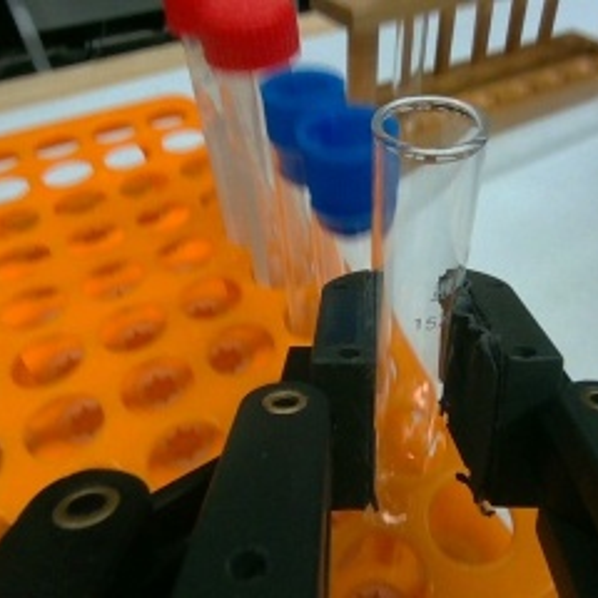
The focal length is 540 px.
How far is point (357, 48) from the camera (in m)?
0.245
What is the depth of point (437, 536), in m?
0.109
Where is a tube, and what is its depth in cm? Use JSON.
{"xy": [429, 130], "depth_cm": 6.8}
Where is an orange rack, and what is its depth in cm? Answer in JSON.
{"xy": [80, 332], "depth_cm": 14.7}
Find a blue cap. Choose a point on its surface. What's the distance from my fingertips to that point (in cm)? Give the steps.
Where the fingertips would meet: pixel (407, 336), depth ≈ 11.4 cm
Blue cap: pixel (332, 133), depth ≈ 9.2 cm
Forward = object depth − fingertip depth = 9.2 − 11.4 = -2.2 cm
Right of the fingertips ≈ -1.4 cm
Down from the fingertips ≈ -3.6 cm
Total distance = √(forward² + right² + down²) = √((-2.2)² + (-1.4)² + (-3.6)²) = 4.4 cm
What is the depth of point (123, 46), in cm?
190.9
